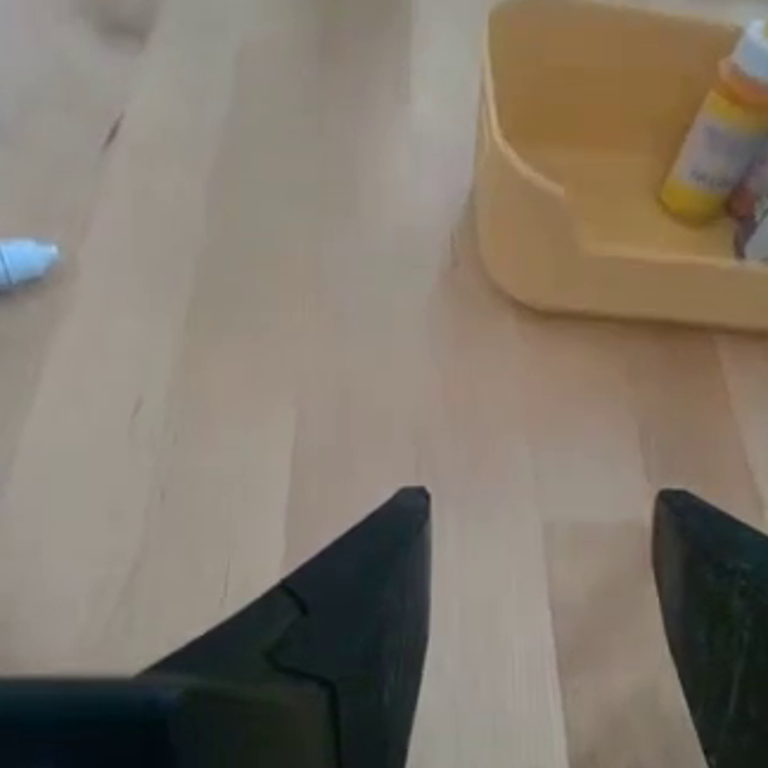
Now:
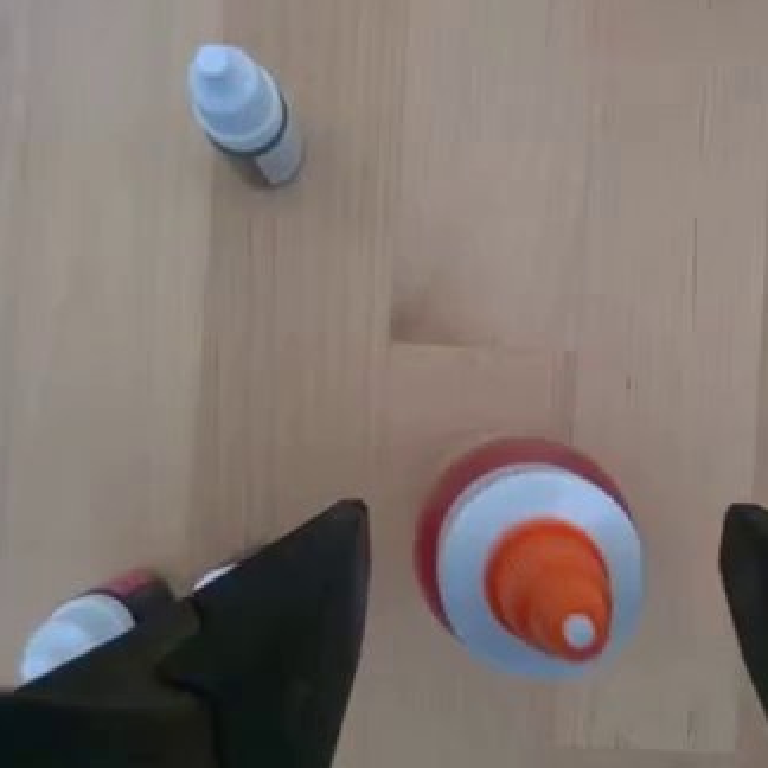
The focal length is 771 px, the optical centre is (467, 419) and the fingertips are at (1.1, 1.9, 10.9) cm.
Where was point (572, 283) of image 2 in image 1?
[117, 622]
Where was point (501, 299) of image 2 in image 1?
[54, 637]
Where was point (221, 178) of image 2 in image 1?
out of view
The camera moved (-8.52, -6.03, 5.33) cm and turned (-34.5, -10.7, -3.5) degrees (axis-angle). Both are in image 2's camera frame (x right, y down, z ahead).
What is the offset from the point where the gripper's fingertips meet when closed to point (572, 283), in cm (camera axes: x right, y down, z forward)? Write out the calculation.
In image 1: (117, 622)
Lens distortion: small
Without the rotation = (117, 622) rotated by (34.5, 10.7, 3.5) degrees = (277, 126)
Disparity in x = 277 − 572 = -295 px
Pixels from centre = 277 − 467 = -190 px
Depth = (focal length × move right − pixels from centre × move ahead) / disparity = (771 × (-8.52) − (-190) × 5.33) / (-295) = (-6568.92 − (-1012.7)) / (-295) = -5556.22 / (-295) = 18.8 cm
Right of the camera = (x − centre x) × depth / focal length = (572 − 467) × 18.8 / 771 = 2.6 cm
Down from the camera = (y − centre y) × depth / focal length = (283 − 419) × 18.8 / 771 = -3.3 cm
From the fingertips = (right, down, depth) − fingertips = (2.6, -3.3, 18.8) − (1.1, 1.9, 10.9) = (1.5, -5.2, 7.9) cm
Between the fingers? no
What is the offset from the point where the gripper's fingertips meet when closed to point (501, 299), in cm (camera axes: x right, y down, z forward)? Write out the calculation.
In image 1: (54, 637)
Lens distortion: small
Without the rotation = (54, 637) rotated by (34.5, 10.7, 3.5) degrees = (222, 138)
Disparity in x = 222 − 501 = -279 px
Pixels from centre = 222 − 467 = -245 px
Depth = (focal length × move right − pixels from centre × move ahead) / disparity = (771 × (-8.52) − (-245) × 5.33) / (-279) = (-6568.92 − (-1305.85)) / (-279) = -5263.07 / (-279) = 18.9 cm
Right of the camera = (x − centre x) × depth / focal length = (501 − 467) × 18.9 / 771 = 0.8 cm
Down from the camera = (y − centre y) × depth / focal length = (299 − 419) × 18.9 / 771 = -2.9 cm
From the fingertips = (right, down, depth) − fingertips = (0.8, -2.9, 18.9) − (1.1, 1.9, 10.9) = (-0.3, -4.8, 8.0) cm
Between the fingers? no
